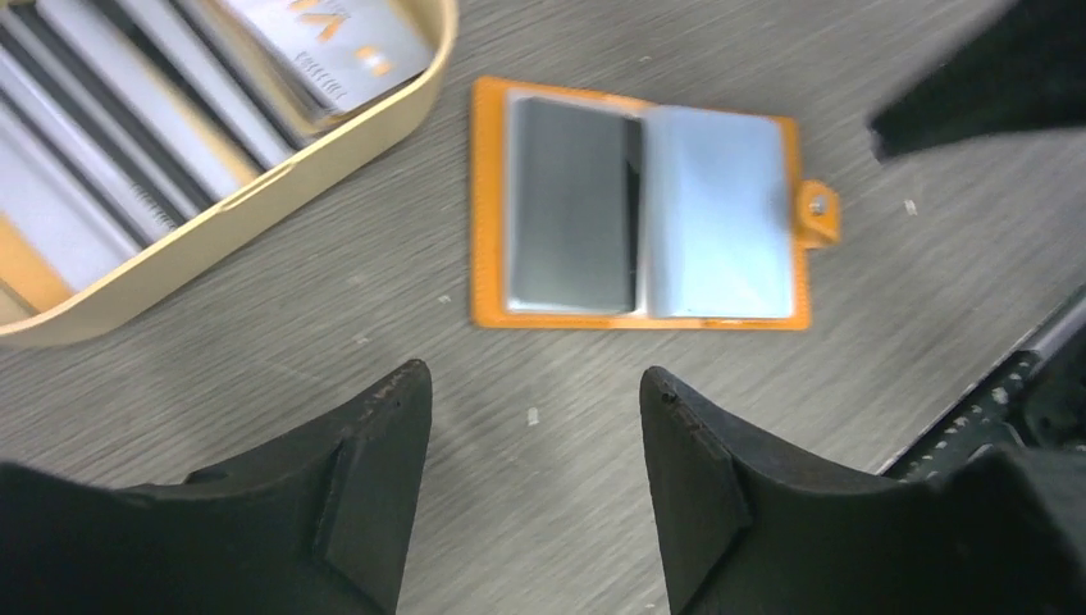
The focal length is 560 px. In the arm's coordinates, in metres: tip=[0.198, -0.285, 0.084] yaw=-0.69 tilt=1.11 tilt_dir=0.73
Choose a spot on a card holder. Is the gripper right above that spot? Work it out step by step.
Card holder: pixel (649, 217)
Going straight down, the gripper lands at: (482, 393)
Offset right in the image ≈ 0.068 m
Offset up in the image ≈ 0.076 m
Image right, in the arm's axes = (cos(yaw), sin(yaw)) = (cos(-0.69), sin(-0.69)) = (0.771, -0.637)
Image up, in the arm's axes = (-sin(yaw), cos(yaw)) = (0.637, 0.771)
Move = offset right × image right + offset up × image up = 0.068 × (0.771, -0.637) + 0.076 × (0.637, 0.771) = (0.101, 0.015) m
Goal = tip + move = (0.198, -0.285) + (0.101, 0.015) = (0.299, -0.270) m
Length of the move = √(0.101² + 0.015²) = 0.102 m
Lined up (within 0.02 m)? 0.102 ≥ 0.02, so no
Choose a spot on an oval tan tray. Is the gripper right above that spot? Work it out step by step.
Oval tan tray: pixel (288, 186)
Going straight down, the gripper lands at: (482, 393)
Offset right in the image ≈ -0.071 m
Offset up in the image ≈ 0.062 m
Image right, in the arm's axes = (cos(yaw), sin(yaw)) = (cos(-0.69), sin(-0.69)) = (0.771, -0.637)
Image up, in the arm's axes = (-sin(yaw), cos(yaw)) = (0.637, 0.771)
Move = offset right × image right + offset up × image up = -0.071 × (0.771, -0.637) + 0.062 × (0.637, 0.771) = (-0.015, 0.093) m
Goal = tip + move = (0.198, -0.285) + (-0.015, 0.093) = (0.183, -0.192) m
Length of the move = √((-0.015)² + 0.093²) = 0.094 m
Lined up (within 0.02 m)? 0.094 ≥ 0.02, so no
